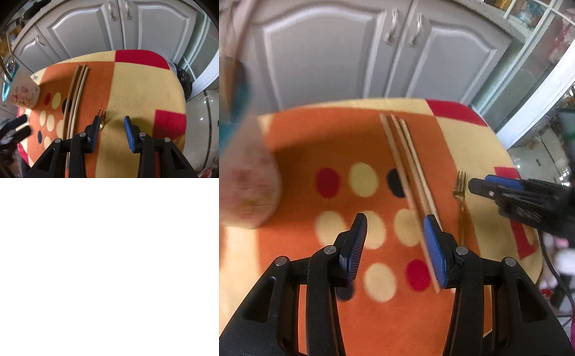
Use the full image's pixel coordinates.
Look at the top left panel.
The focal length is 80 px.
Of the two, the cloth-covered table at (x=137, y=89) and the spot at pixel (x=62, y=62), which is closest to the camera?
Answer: It's the cloth-covered table at (x=137, y=89).
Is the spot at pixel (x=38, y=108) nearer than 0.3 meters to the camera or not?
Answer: yes
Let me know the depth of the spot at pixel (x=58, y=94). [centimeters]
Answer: About 17.9 centimeters from the camera.
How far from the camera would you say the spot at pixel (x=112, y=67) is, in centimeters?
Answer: Estimated at 17.6 centimeters.
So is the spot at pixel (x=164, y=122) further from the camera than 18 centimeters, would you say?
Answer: no
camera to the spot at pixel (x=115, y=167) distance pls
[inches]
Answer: That's 4.1 inches.
